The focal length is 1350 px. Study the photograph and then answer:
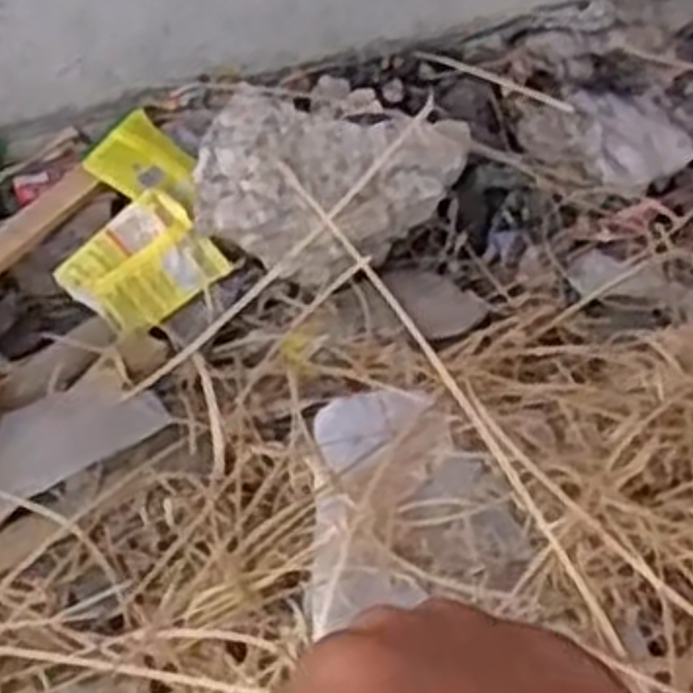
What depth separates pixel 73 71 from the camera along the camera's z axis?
1.174 metres

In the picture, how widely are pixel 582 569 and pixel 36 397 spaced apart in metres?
0.438

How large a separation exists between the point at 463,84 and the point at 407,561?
572mm

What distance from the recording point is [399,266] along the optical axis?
1.161 meters

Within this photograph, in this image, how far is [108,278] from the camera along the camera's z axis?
3.632ft

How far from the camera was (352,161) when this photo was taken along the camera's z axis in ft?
3.728

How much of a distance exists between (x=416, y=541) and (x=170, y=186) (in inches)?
18.28

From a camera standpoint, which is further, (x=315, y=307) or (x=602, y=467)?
(x=315, y=307)

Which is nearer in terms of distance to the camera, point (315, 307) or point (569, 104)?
point (315, 307)

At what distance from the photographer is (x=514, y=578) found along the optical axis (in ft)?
2.683

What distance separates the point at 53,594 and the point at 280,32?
0.574 m

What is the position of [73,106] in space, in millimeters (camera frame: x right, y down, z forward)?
(-246, -217, 1202)

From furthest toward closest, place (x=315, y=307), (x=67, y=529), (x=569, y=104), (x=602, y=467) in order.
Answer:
(x=569, y=104)
(x=315, y=307)
(x=67, y=529)
(x=602, y=467)

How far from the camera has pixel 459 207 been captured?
1.175 m

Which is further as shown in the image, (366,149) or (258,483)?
(366,149)

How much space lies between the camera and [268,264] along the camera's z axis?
3.675ft

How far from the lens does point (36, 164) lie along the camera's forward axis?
122.2cm

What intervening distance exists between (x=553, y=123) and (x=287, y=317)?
299 mm

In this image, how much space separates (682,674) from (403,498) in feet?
0.636

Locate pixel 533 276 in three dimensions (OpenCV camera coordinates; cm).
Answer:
(15.7, -5.9, 114.2)

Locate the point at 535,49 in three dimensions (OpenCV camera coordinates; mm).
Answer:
(179, -281, 1277)

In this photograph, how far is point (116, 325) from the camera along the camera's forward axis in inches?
43.80

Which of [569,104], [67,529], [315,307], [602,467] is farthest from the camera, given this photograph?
[569,104]
